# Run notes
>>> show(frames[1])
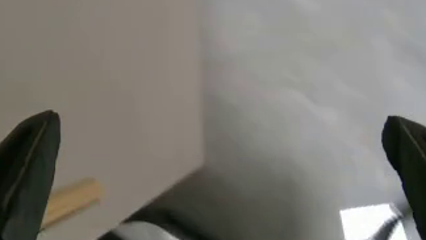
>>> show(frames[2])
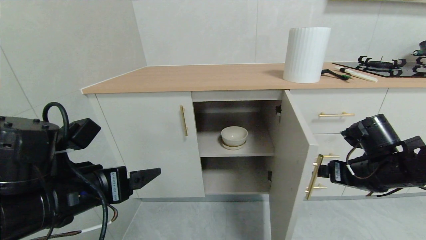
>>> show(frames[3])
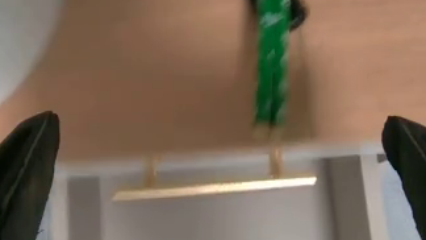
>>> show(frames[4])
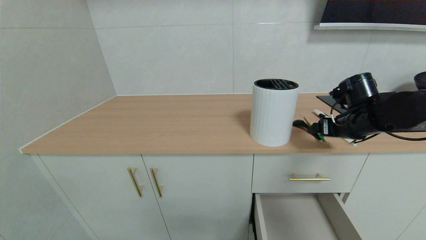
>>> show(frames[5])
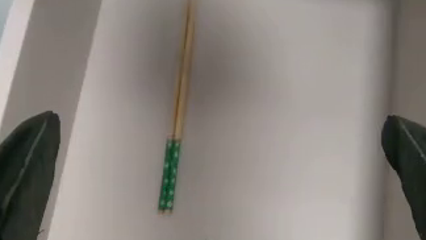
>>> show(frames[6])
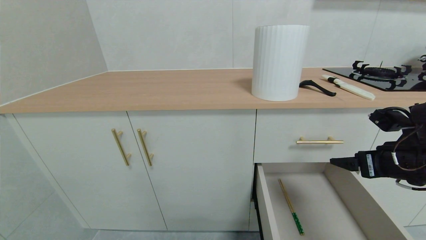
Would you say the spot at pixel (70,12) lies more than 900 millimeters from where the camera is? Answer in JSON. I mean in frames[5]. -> {"result": false}
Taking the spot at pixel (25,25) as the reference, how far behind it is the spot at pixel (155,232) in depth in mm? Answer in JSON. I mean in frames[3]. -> {"result_mm": 392}
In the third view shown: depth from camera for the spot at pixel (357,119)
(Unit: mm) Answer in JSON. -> {"result_mm": 218}
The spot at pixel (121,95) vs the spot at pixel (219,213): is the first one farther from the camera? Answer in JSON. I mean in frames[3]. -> {"result": false}
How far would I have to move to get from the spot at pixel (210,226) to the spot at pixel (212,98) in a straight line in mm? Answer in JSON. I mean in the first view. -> {"result_mm": 225}
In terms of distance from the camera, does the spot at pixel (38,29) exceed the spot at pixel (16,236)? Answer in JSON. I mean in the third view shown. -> {"result": true}
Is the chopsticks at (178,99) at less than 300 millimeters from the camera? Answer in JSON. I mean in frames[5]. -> {"result": false}
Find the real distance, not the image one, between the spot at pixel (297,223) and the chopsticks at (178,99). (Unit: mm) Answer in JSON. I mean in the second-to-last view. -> {"result_mm": 178}
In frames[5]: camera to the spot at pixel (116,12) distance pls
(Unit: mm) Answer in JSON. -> {"result_mm": 482}
